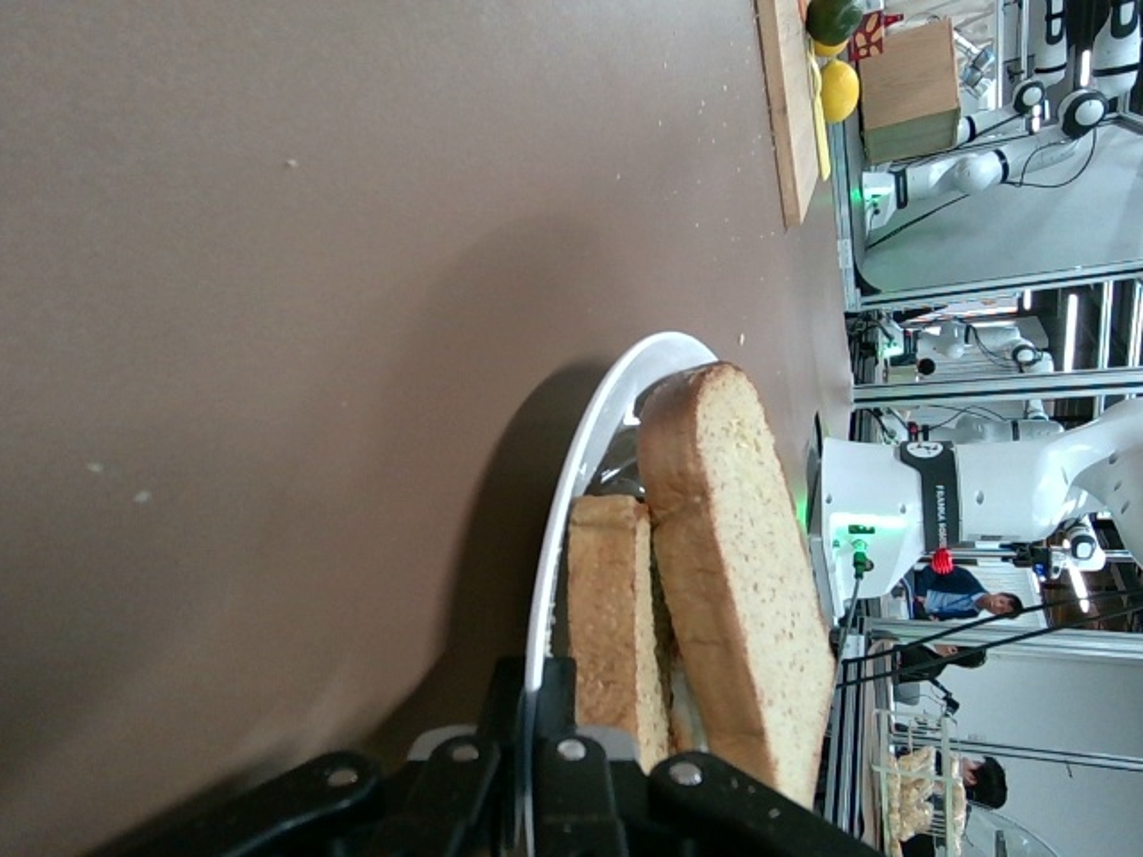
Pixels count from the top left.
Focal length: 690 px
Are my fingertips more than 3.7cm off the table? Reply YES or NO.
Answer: NO
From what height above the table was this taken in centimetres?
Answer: It's 10.1cm up.
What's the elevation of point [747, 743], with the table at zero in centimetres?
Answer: It's 5.7cm up.
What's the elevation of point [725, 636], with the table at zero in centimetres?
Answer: It's 5.4cm up.
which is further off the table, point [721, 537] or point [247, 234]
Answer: Point [721, 537] is higher.
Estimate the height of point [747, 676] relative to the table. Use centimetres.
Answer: Its height is 5.9cm.
